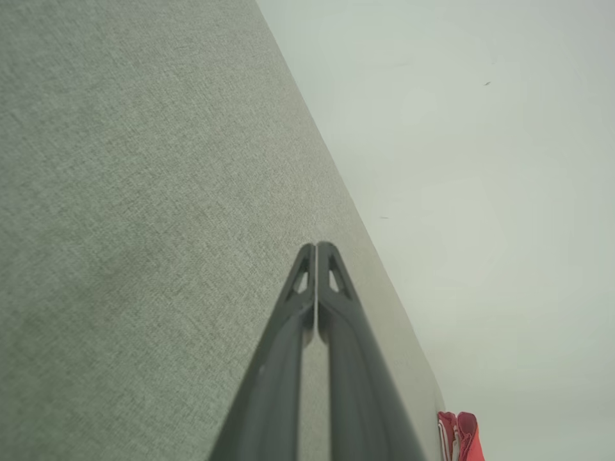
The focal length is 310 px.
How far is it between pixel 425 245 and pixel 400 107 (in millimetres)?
280

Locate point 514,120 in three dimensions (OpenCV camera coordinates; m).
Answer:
(0.344, -0.183, 0.511)

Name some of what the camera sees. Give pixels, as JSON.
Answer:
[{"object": "garment", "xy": [460, 435]}]

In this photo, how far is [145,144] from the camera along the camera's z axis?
0.175 m

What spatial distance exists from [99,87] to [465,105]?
0.528 metres

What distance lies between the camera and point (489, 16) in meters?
0.453

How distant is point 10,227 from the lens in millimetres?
119

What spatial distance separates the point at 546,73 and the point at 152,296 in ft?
1.925

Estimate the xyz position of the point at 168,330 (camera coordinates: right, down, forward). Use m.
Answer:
(-0.073, 0.053, 0.161)

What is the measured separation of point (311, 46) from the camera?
513mm

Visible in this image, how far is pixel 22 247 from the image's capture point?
0.397 ft

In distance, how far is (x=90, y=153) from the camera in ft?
0.504

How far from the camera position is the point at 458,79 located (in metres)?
0.501

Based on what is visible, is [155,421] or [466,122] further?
[466,122]

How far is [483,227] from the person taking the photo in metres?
0.606

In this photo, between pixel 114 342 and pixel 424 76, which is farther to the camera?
pixel 424 76

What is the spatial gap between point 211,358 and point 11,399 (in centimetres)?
9.0

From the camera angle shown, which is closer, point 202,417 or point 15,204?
point 15,204
